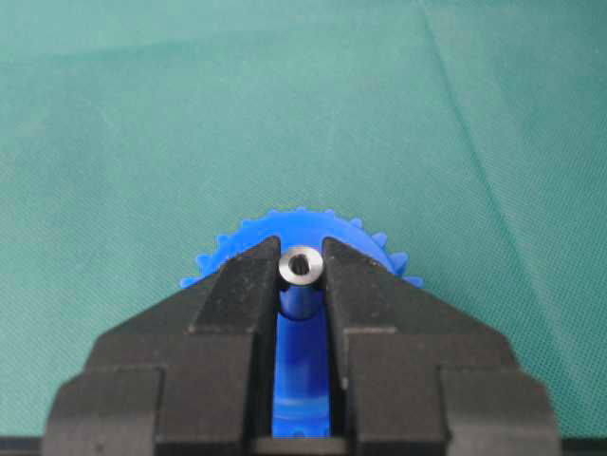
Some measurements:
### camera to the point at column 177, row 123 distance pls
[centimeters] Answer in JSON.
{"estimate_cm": 26.5}

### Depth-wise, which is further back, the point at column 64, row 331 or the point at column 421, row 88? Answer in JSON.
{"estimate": "point at column 421, row 88"}

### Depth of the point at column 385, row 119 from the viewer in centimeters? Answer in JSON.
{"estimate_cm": 26.2}

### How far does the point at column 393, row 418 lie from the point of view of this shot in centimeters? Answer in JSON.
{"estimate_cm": 7.8}

